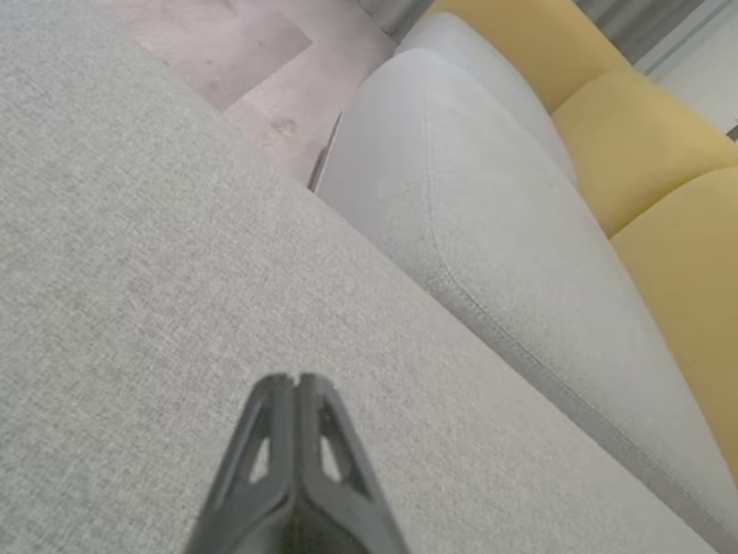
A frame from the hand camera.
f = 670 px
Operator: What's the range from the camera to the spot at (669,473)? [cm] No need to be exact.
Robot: about 72 centimeters
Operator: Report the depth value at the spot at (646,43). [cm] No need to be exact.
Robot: about 349 centimeters
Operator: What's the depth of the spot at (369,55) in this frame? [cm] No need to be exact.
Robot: about 276 centimeters
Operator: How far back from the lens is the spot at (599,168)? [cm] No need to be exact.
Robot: about 202 centimeters
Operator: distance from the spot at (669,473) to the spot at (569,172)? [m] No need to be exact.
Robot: about 1.33 meters
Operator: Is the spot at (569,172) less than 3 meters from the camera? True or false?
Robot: true
